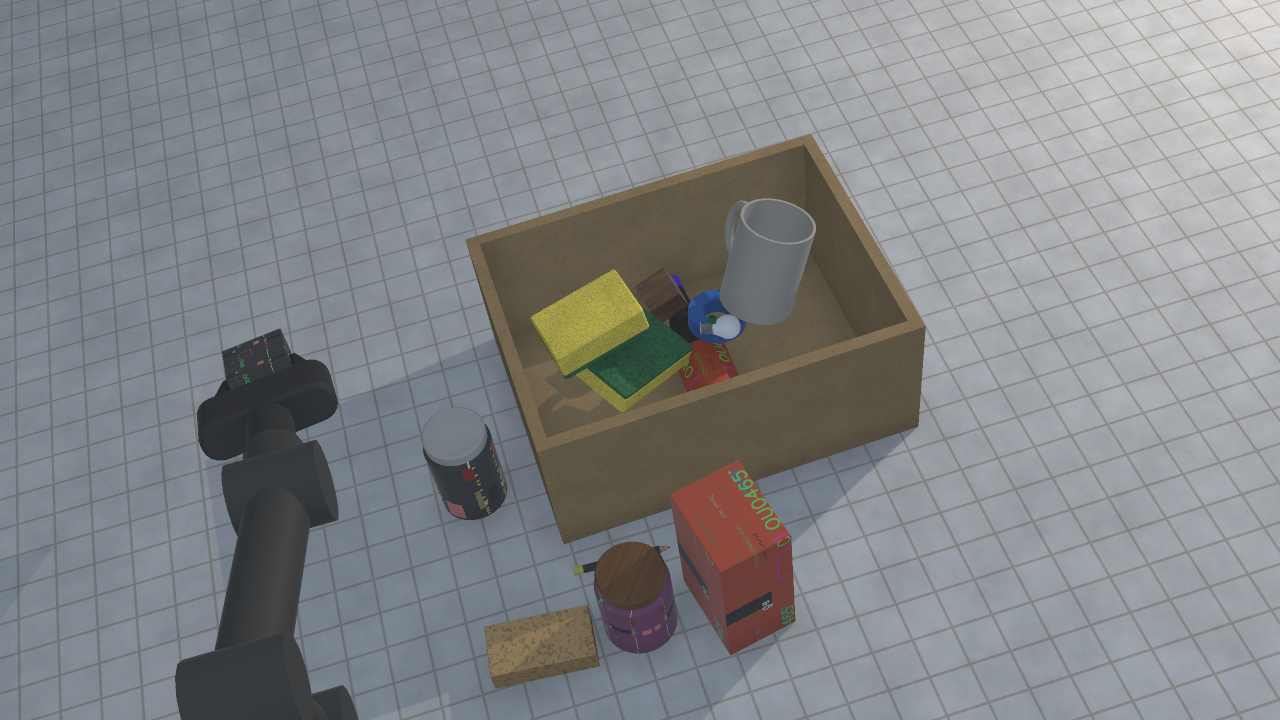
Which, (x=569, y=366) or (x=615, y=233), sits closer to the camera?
(x=569, y=366)

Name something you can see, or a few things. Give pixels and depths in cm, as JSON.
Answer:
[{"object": "jar", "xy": [464, 463], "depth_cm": 145.2}]

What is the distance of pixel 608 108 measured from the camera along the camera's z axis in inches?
75.36

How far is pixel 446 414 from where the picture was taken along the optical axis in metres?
1.477

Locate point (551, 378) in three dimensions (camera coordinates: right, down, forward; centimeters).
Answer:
(-10.1, 2.1, 163.8)

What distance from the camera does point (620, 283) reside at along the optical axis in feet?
4.900

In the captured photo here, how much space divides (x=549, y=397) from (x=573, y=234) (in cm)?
18.7

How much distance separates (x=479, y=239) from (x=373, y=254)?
0.947 feet

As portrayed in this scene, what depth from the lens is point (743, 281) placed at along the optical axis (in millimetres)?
1507

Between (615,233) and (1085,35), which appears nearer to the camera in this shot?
(615,233)

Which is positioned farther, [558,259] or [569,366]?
[558,259]

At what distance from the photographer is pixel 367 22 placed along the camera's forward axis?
2085mm

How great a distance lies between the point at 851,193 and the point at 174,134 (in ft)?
3.048

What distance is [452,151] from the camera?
1895 millimetres

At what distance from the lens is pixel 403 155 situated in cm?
190.1

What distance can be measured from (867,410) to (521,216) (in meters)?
0.548

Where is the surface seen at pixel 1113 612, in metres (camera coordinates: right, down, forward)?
(0.457, 0.244, 1.389)

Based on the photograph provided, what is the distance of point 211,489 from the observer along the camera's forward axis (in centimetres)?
159.7
